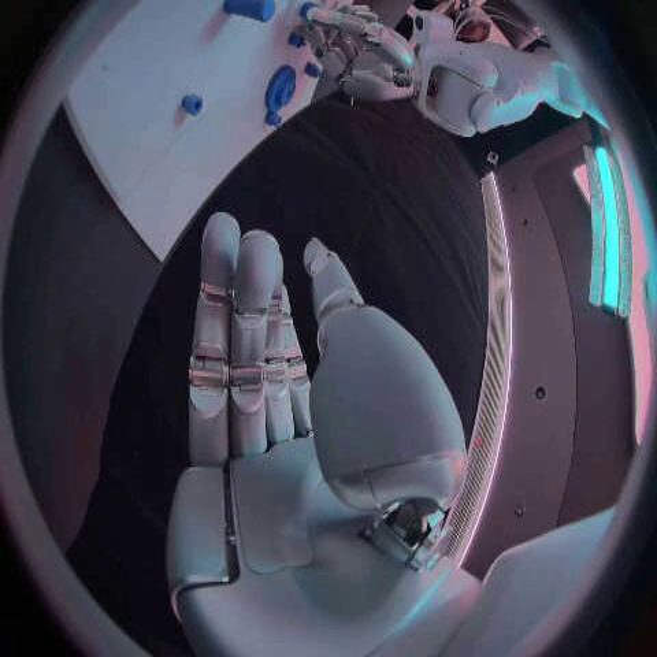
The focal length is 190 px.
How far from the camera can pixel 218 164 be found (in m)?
0.190

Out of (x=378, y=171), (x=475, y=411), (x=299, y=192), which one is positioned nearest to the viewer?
(x=299, y=192)

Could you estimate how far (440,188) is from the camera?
1049 millimetres

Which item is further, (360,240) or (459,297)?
(459,297)

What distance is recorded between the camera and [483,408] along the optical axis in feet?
3.301

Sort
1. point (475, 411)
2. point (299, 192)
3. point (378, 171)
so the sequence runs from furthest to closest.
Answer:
1. point (475, 411)
2. point (378, 171)
3. point (299, 192)

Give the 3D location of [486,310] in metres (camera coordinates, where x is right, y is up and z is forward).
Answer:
(1.339, 0.120, 1.168)

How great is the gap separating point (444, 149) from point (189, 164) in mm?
2105

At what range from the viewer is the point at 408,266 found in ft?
2.625

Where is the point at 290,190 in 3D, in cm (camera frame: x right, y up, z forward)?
(-11.8, 39.8, 59.5)

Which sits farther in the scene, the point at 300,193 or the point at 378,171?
the point at 378,171

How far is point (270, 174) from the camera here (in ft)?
1.831

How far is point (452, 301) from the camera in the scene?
93.5 cm

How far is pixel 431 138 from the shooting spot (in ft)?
3.821

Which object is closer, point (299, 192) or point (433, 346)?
point (299, 192)

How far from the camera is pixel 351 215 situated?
69.3 cm

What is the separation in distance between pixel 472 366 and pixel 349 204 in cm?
113.3

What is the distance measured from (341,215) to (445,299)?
0.696 meters

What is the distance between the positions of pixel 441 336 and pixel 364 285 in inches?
20.58

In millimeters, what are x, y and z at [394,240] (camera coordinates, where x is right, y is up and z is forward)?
(328, 325, 779)

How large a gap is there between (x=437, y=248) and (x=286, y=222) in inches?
33.81

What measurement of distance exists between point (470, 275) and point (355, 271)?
40.64 inches

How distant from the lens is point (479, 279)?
115.2 centimetres
